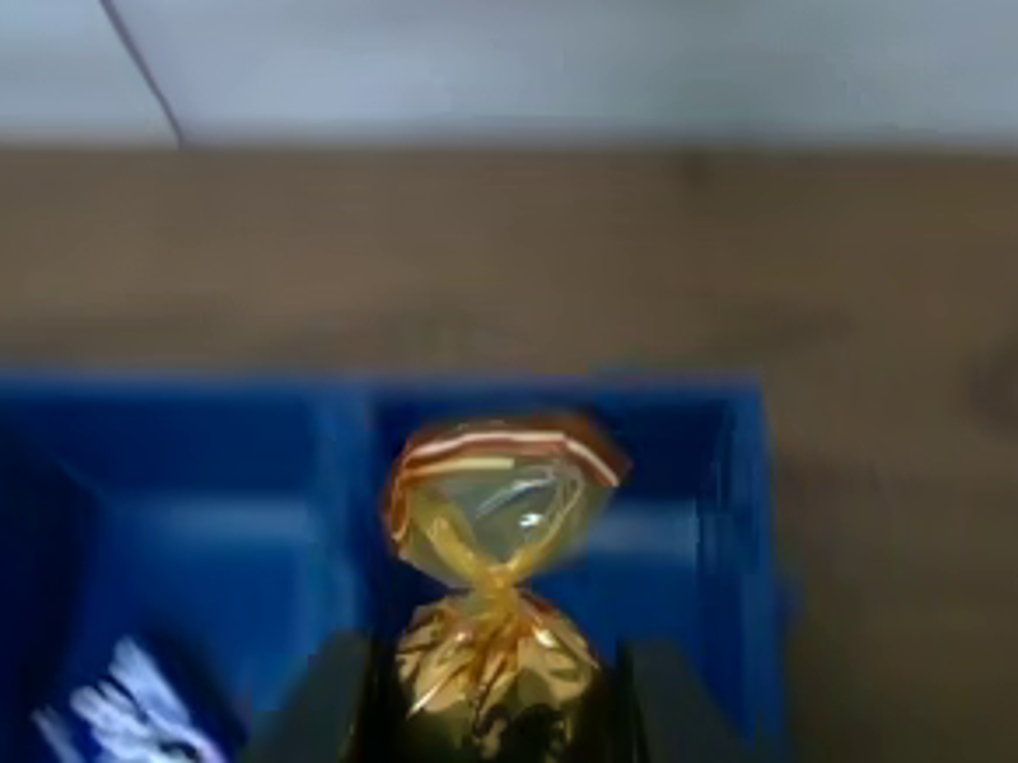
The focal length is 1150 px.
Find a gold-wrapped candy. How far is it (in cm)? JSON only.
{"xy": [505, 484], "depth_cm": 9.3}
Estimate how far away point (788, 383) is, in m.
0.362
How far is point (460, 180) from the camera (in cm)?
40.2
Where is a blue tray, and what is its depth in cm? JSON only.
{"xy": [68, 509], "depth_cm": 32.3}
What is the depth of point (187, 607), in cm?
33.1
